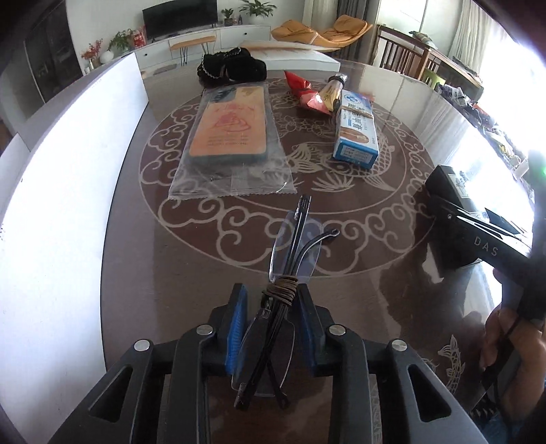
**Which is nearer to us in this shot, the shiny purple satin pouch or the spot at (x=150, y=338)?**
Not in frame

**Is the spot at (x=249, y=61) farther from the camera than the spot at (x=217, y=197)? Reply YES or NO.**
YES

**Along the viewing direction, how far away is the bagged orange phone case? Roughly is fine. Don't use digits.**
Nineteen centimetres

